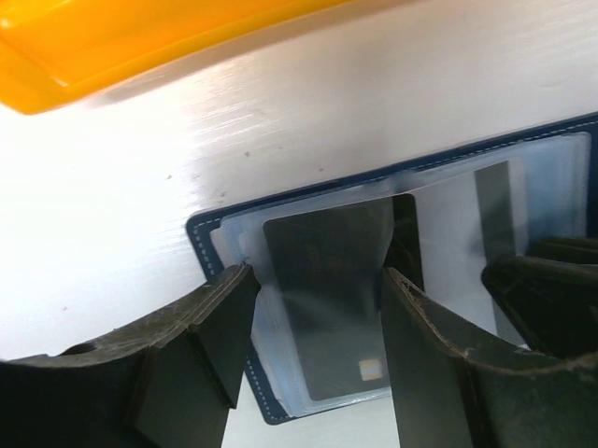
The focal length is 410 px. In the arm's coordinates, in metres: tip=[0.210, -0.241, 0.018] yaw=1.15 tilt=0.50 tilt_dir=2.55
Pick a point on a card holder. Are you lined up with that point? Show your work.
Card holder: at (570, 207)
Where the gripper would land: (313, 261)
Offset right in the image ≈ 0.102 m
Offset up in the image ≈ 0.018 m
Image right, in the arm's axes = (cos(yaw), sin(yaw)) = (cos(1.15), sin(1.15)) = (0.408, 0.913)
Image up, in the arm's axes = (-sin(yaw), cos(yaw)) = (-0.913, 0.408)
Move = offset right × image right + offset up × image up = 0.102 × (0.408, 0.913) + 0.018 × (-0.913, 0.408) = (0.025, 0.100) m
New position = tip + move = (0.210, -0.241) + (0.025, 0.100) = (0.235, -0.141) m
Distance to move = √(0.025² + 0.100²) = 0.103 m
Lined up (within 0.02 m)? 0.103 ≥ 0.02, so no
